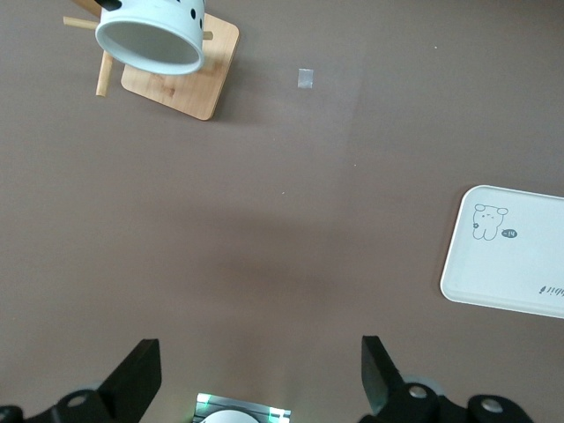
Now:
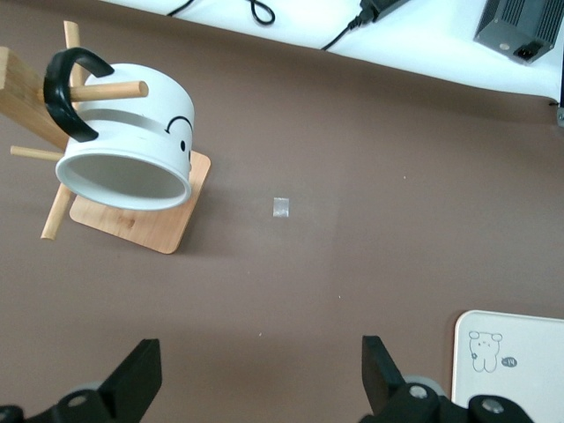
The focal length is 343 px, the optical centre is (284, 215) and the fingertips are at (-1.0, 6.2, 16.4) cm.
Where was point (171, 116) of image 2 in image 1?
out of view
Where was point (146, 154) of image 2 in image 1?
[161, 21]
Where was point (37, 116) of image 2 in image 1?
out of view
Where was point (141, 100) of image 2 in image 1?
out of view
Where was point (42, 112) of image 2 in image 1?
out of view
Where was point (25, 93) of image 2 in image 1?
out of view
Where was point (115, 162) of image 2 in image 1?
[138, 29]
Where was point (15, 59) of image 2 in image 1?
out of view
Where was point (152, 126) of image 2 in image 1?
out of view
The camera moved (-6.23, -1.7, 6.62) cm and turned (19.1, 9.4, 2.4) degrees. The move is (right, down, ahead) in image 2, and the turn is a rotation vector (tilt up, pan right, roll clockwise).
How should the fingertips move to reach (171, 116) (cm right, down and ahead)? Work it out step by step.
Same point in image 1: out of view, so can't triangulate
Depth by eye ≈ 26.1 cm
Right of the camera = (x − centre x) × depth / focal length = (171 − 284) × 26.1 / 343 = -8.6 cm
Down from the camera = (y − centre y) × depth / focal length = (116 − 215) × 26.1 / 343 = -7.5 cm
From the fingertips = (right, down, depth) − fingertips = (-8.6, -7.5, 26.1) − (-1.0, 6.2, 16.4) = (-7.6, -13.7, 9.7) cm
Would closing now pinch that exact spot? no
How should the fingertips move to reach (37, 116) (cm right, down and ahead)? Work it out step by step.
Same point in image 1: out of view, so can't triangulate
Depth by eye ≈ 22.7 cm
Right of the camera ≈ -16.6 cm
Down from the camera ≈ -6.6 cm
From the fingertips = (right, down, depth) − fingertips = (-16.6, -6.6, 22.7) − (-1.0, 6.2, 16.4) = (-15.6, -12.8, 6.3) cm
Would closing now pinch that exact spot? no
